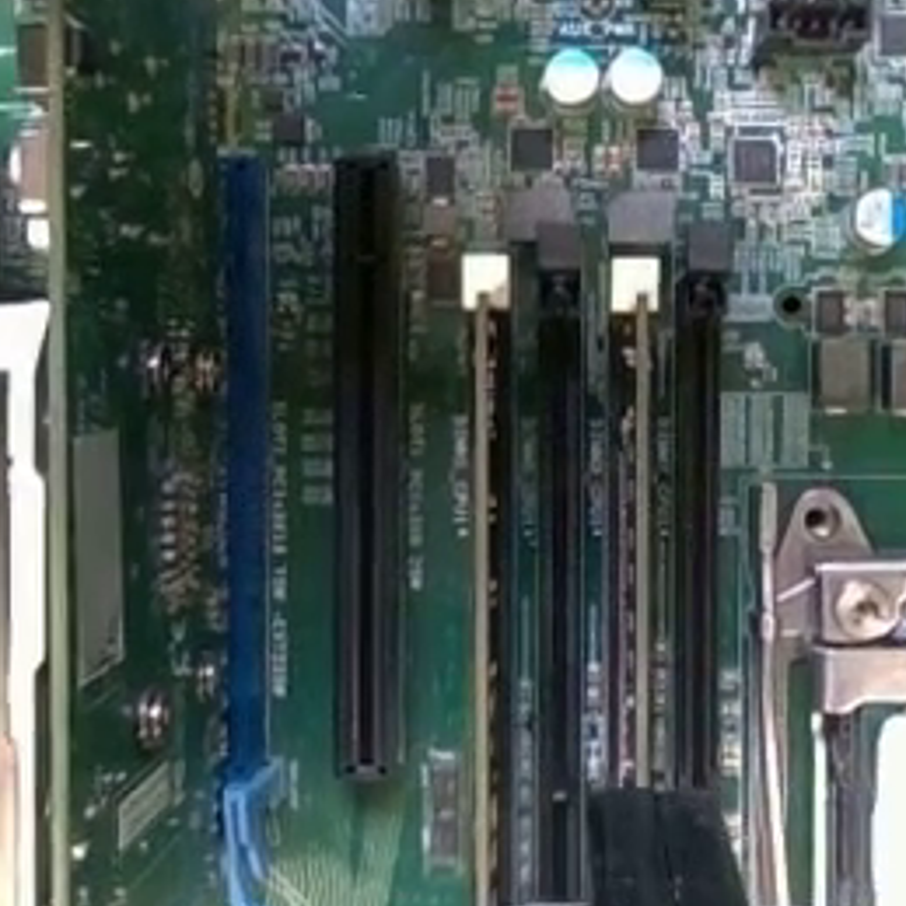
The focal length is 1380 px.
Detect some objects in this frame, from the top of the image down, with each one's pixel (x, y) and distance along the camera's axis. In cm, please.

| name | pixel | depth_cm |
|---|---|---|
| cylindrical capacitor | [634, 75] | 20.0 |
| black memory slot | [369, 281] | 20.5 |

